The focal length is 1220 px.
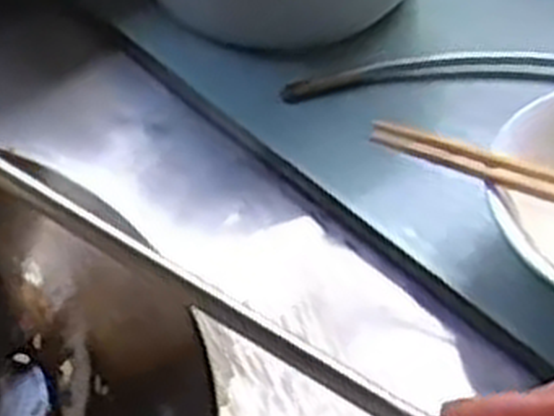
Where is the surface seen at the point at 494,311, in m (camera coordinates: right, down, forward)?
(0.117, 0.056, 0.694)

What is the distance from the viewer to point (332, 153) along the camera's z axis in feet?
2.513

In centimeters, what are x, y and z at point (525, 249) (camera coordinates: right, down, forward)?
(12.9, 2.1, 66.7)

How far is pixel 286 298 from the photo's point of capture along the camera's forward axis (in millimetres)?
718

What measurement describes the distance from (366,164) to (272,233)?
0.072 meters

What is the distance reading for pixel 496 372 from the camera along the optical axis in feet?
2.259

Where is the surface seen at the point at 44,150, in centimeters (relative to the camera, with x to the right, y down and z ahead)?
(-15.1, -3.7, 77.9)

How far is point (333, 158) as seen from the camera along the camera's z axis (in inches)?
30.04

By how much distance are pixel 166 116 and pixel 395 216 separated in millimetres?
171

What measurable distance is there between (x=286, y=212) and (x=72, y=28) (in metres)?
0.217

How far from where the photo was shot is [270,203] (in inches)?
29.90

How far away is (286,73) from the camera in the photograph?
81.0cm

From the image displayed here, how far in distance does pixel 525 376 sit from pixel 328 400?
0.347ft

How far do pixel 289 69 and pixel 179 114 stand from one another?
8.0 centimetres

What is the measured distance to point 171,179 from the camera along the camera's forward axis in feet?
2.523

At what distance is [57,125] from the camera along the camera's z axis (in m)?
0.800

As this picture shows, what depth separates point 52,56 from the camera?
84.6cm
